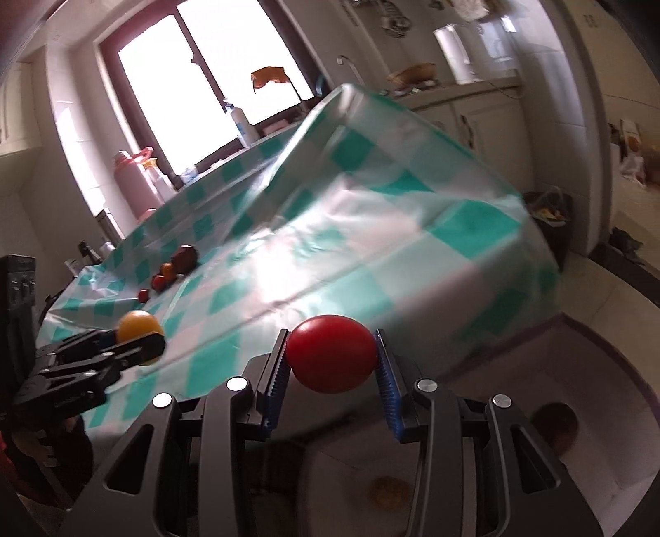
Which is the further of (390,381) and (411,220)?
(411,220)

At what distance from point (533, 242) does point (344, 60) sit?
1269mm

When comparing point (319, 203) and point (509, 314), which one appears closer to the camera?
point (509, 314)

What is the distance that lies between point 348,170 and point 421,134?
11.3 centimetres

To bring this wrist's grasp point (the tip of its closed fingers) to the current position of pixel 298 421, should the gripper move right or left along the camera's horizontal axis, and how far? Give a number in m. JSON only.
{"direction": "left", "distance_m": 0.023}

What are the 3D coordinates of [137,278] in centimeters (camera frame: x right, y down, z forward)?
(-52.0, 1.3, 53.4)

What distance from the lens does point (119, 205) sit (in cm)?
78.6

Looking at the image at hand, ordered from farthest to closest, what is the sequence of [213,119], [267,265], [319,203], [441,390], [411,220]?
[213,119] > [319,203] > [267,265] > [411,220] > [441,390]

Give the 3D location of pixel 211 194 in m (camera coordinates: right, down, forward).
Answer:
(-0.294, -0.194, 0.551)

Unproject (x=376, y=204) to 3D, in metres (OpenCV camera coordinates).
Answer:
(0.046, -0.071, 0.251)

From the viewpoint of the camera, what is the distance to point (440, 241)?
172 millimetres

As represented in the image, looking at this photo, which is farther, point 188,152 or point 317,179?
point 188,152

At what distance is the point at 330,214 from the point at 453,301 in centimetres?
20.2

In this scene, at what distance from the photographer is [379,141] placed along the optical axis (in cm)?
28.7

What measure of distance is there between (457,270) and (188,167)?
141.9 cm

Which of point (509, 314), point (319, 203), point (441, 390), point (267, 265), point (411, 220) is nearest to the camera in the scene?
point (441, 390)

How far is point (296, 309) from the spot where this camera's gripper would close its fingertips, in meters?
0.06

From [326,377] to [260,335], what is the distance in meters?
0.10

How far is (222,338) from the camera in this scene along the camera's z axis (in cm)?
19.9

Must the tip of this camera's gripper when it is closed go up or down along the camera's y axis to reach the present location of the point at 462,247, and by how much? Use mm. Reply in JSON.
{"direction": "up", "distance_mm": 55}

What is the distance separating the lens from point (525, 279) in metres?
0.13

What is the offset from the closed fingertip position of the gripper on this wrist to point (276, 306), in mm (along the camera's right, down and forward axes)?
(-46, -10, 73)

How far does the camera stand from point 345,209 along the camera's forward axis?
0.939 feet

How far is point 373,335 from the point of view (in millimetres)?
118

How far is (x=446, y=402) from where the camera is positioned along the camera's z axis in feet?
0.22

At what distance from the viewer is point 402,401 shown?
71 millimetres

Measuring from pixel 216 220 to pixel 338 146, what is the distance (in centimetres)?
34.4
